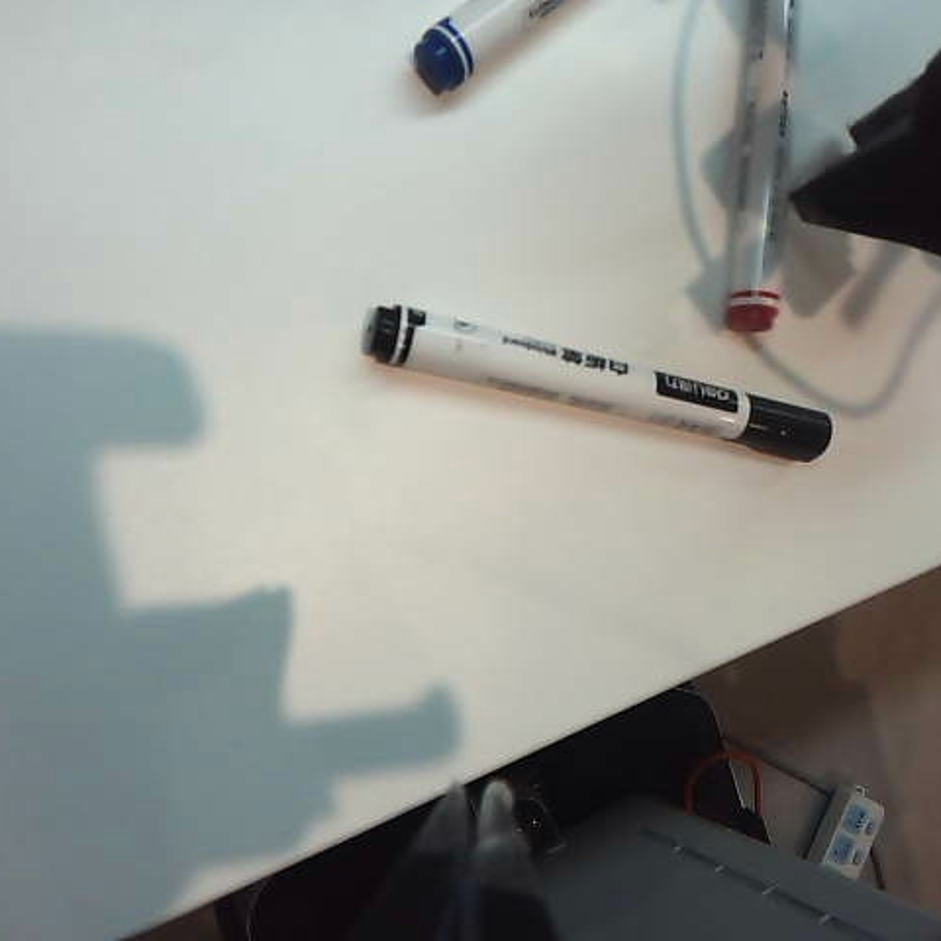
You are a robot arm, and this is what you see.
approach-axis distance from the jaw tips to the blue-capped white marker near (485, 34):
21 cm
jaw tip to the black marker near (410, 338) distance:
16 cm
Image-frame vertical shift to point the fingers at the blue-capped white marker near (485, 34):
up
